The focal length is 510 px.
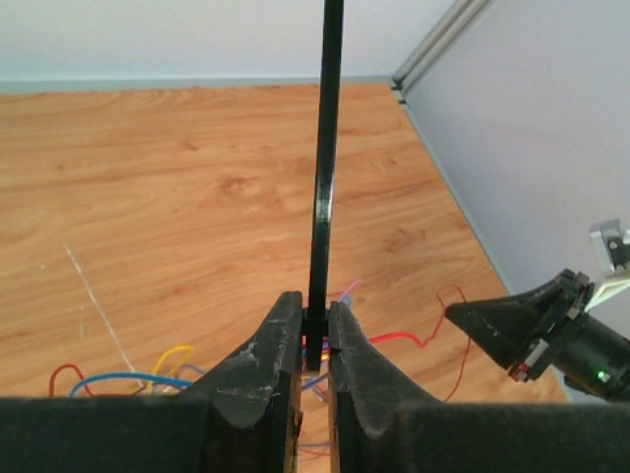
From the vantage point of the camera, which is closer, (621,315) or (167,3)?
(167,3)

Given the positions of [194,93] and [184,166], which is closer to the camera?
[184,166]

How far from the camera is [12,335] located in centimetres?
43.5

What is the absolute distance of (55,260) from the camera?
1.581 ft

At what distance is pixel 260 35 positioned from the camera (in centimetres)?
67.6

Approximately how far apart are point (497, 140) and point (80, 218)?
626mm

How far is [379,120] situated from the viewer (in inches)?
32.26

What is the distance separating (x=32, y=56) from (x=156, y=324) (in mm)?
322

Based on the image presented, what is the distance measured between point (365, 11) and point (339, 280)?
38.8 cm

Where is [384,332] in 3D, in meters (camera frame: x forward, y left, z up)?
(0.628, -0.086, -0.119)

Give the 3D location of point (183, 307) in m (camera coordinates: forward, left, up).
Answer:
(0.521, 0.134, -0.073)

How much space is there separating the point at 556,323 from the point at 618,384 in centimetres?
6.8

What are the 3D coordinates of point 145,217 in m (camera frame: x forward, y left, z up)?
(0.547, 0.182, 0.020)

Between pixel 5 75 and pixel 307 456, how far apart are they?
601 mm

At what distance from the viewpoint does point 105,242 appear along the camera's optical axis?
1.685ft

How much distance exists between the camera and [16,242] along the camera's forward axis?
1.551 feet

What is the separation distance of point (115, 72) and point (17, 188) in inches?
8.00

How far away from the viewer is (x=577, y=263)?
2.474ft

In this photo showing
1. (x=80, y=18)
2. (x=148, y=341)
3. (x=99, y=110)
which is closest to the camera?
(x=148, y=341)

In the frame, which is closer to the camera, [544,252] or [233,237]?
[233,237]

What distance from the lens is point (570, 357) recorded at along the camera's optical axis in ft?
1.424

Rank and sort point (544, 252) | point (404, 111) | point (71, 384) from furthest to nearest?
point (404, 111)
point (544, 252)
point (71, 384)

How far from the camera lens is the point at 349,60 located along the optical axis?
0.826 m
